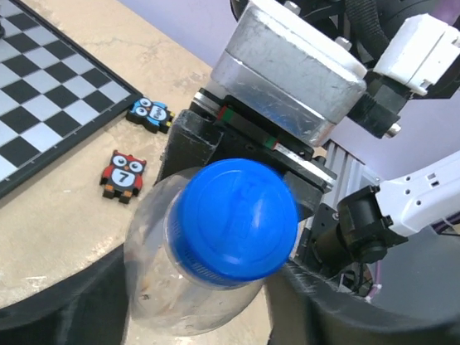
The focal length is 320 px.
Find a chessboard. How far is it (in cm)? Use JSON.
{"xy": [27, 94], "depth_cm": 43.3}
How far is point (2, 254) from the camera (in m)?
0.343
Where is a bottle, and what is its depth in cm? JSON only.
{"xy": [214, 229], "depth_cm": 7.4}
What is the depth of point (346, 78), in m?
0.089
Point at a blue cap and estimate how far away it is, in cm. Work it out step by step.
Position in the image: (232, 226)
Opposite edges: (206, 280), (263, 165)
Size in the image = sqrt((263 - 206)**2 + (280 - 165)**2) = 128 px
Actual size ~ 3.2 cm
Depth = focal length * actual size / size in the image = 320 * 3.2 / 128 = 8.0 cm
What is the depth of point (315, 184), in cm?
15.1
